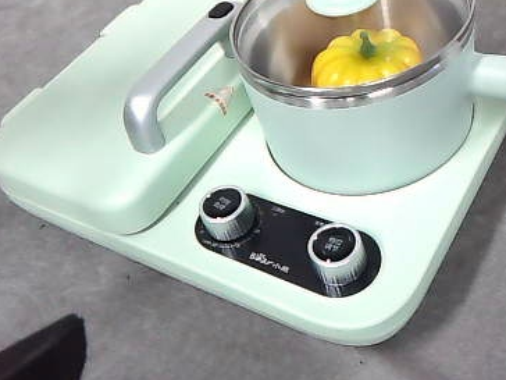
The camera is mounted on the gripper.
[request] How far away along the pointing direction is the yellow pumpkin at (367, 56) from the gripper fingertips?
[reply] 0.332 m
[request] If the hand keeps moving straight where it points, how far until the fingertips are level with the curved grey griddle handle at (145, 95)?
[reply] 0.319 m
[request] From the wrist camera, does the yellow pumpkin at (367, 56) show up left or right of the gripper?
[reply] right
